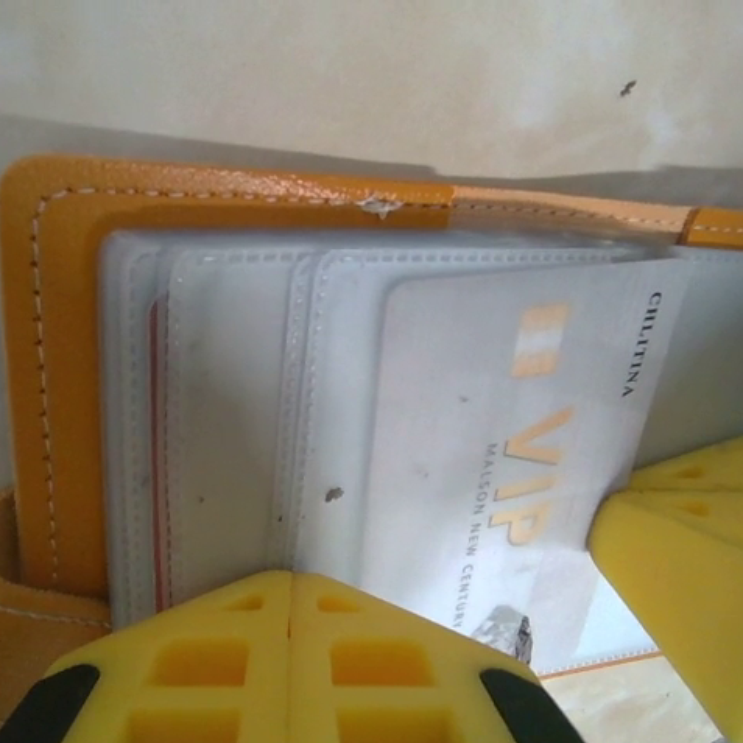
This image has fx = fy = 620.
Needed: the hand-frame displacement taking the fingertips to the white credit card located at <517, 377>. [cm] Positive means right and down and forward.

[+3.4, -3.3, +1.2]

